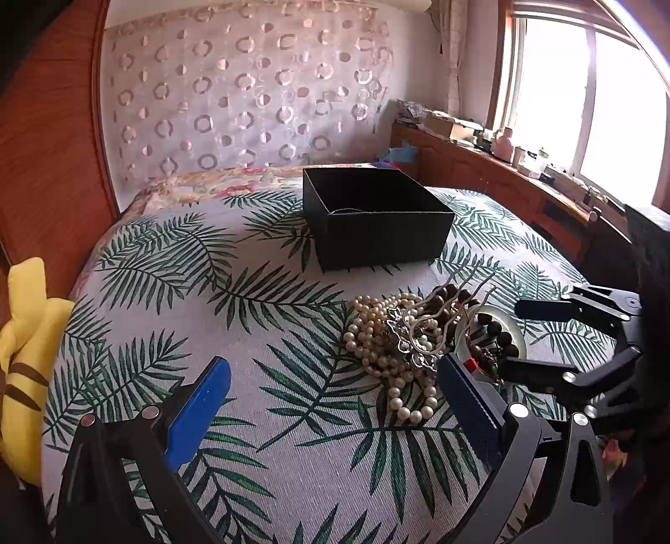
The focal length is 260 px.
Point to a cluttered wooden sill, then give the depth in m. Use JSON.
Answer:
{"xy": [524, 168], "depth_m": 1.058}

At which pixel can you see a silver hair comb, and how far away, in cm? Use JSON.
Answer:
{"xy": [419, 331], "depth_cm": 17.2}

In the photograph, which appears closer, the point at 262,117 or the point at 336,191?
the point at 336,191

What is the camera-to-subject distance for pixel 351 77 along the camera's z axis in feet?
5.13

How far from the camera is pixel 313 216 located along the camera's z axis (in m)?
0.25

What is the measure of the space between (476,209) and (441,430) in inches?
15.28

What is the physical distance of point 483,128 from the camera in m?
1.43

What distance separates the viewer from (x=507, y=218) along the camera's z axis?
38.5 cm

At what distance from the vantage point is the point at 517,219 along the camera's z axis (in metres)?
0.39

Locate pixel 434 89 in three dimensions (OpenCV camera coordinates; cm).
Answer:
(88.4, -173.5, 166.7)

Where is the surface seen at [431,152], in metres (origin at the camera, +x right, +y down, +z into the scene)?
(0.719, -0.979, 1.629)

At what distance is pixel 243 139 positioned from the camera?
1681mm

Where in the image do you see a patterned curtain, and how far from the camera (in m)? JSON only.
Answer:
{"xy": [251, 92], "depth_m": 1.451}

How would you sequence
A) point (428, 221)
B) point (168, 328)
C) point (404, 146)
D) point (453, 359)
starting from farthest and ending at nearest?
point (404, 146)
point (428, 221)
point (168, 328)
point (453, 359)

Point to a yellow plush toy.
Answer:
(25,356)

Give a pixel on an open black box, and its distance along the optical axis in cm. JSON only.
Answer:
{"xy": [377, 218], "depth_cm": 20.4}

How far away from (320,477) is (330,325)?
10.7 centimetres

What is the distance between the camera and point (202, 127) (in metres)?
1.49

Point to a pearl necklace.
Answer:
(377,335)

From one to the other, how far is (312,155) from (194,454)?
221.3 cm

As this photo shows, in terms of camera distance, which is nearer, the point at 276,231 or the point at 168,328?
the point at 168,328

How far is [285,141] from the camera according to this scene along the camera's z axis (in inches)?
71.41

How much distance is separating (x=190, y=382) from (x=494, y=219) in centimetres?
46.6
